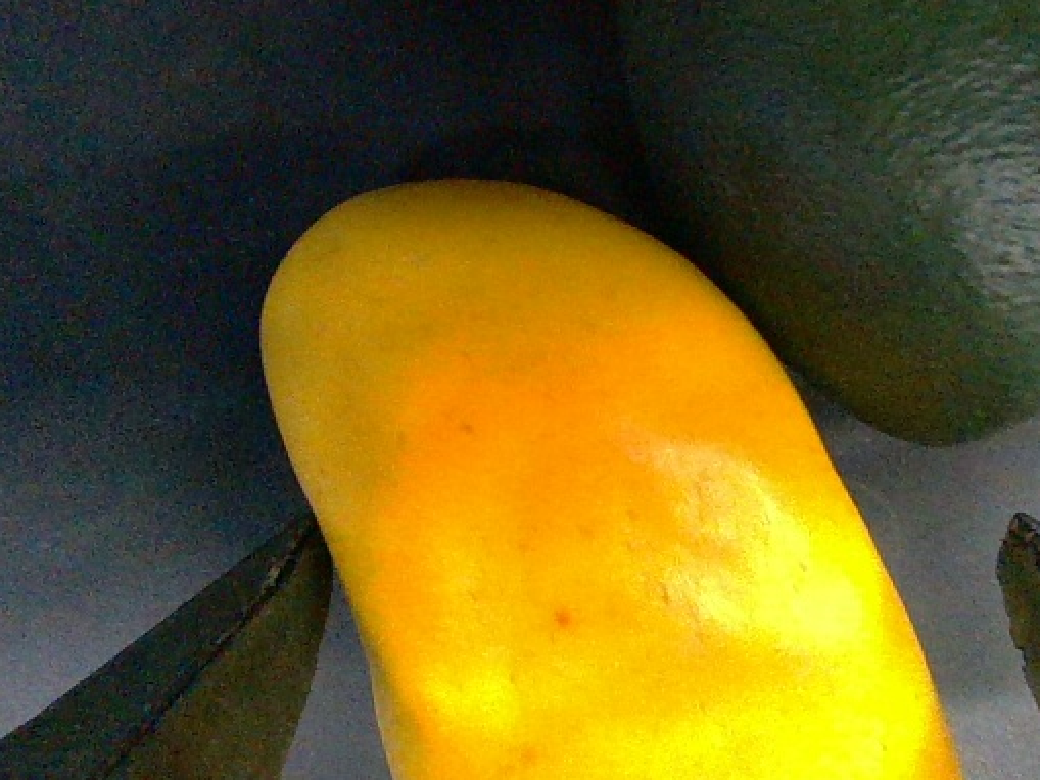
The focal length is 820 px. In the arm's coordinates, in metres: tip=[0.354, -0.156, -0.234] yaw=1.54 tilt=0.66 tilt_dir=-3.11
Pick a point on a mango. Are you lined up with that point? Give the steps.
Mango: at (601, 611)
Going straight down, the gripper lands at: (644, 535)
Error right in the image ≈ -0.005 m
Error up in the image ≈ -0.004 m
Image right, in the arm's axes = (cos(yaw), sin(yaw)) = (cos(1.54), sin(1.54)) = (0.031, 1.000)
Image up, in the arm's axes = (-sin(yaw), cos(yaw)) = (-1.000, 0.031)
Move = error right * image right + error up * image up = -0.005 * (0.031, 1.000) + (-0.004) * (-1.000, 0.031) = (0.004, -0.005) m
New position = tip + move = (0.354, -0.156) + (0.004, -0.005) = (0.358, -0.161) m
Length of the move = sqrt(0.004^2 + (-0.005)^2) = 0.006 m
Lined up (within 0.02 m)? 0.006 < 0.02, so yes
